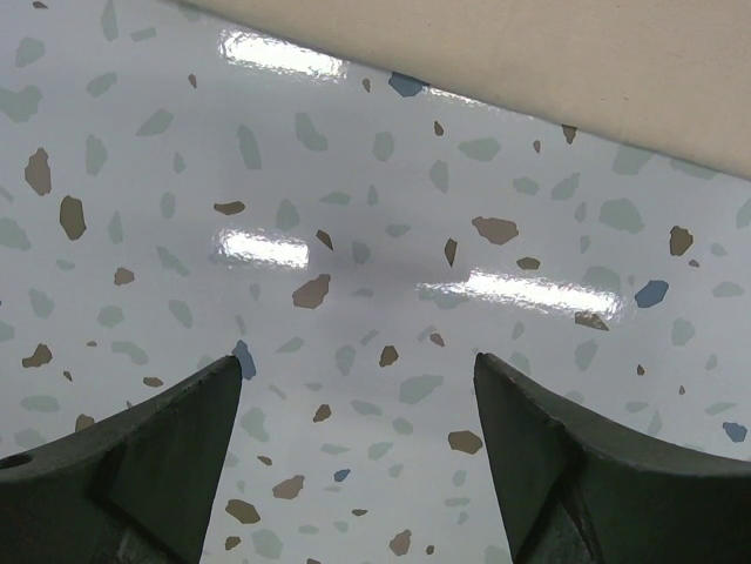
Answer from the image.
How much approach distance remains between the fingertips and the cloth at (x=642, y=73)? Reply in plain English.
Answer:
Around 10.0 centimeters to go.
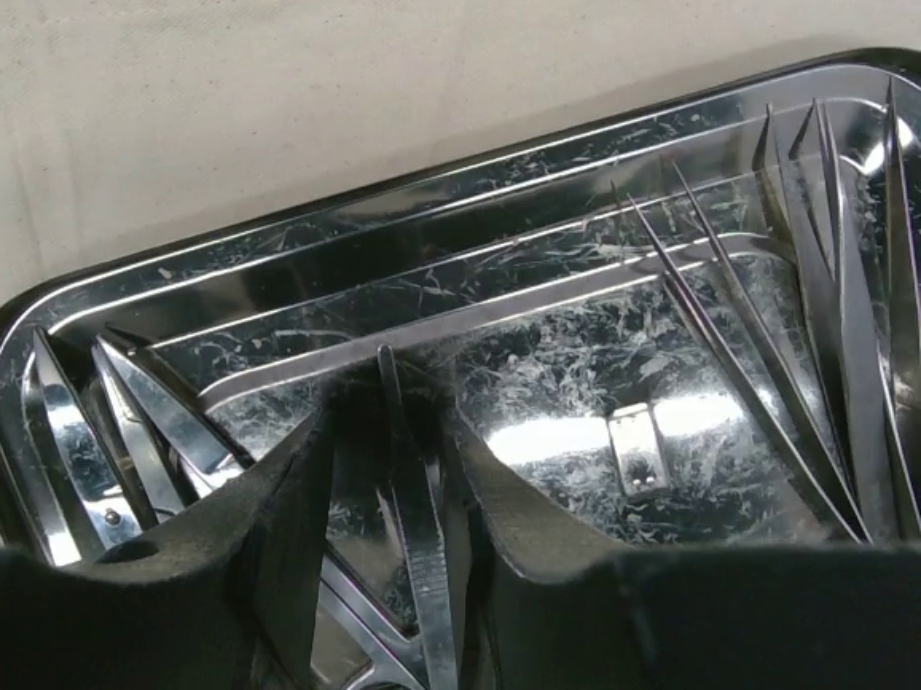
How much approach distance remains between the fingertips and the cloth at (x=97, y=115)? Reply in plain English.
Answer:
Around 4.8 centimeters to go.
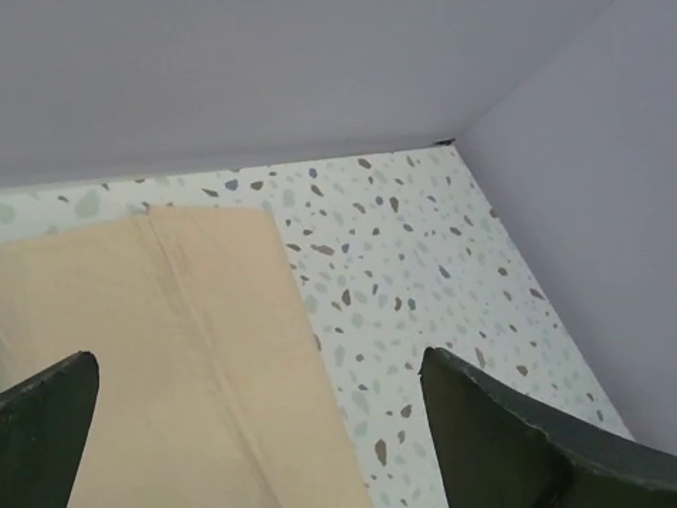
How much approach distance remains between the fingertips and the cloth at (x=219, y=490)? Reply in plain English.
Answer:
Around 7.6 centimeters to go.
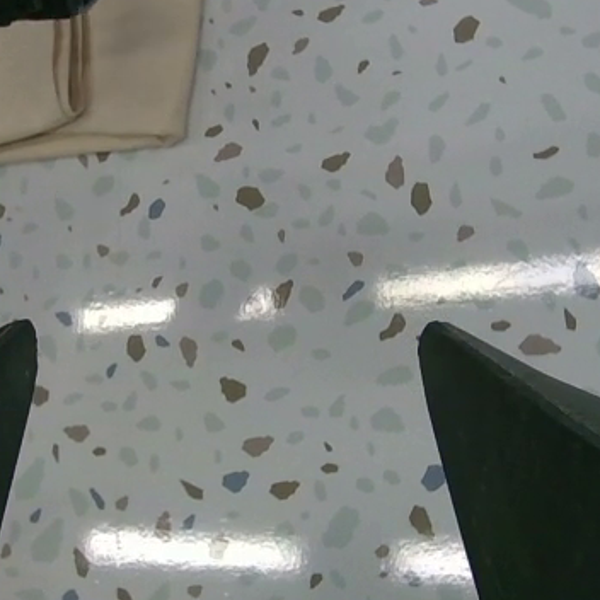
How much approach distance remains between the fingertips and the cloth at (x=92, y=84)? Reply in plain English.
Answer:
Around 34.3 centimeters to go.
